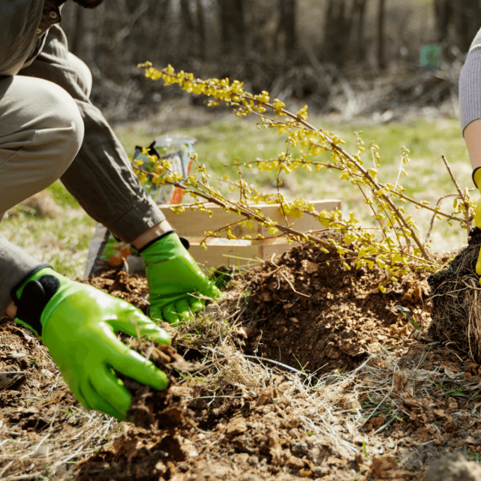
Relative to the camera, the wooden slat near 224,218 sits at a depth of 1.42 meters.
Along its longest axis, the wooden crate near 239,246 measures 0.33 meters.
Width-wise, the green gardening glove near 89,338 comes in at 0.13 meters.
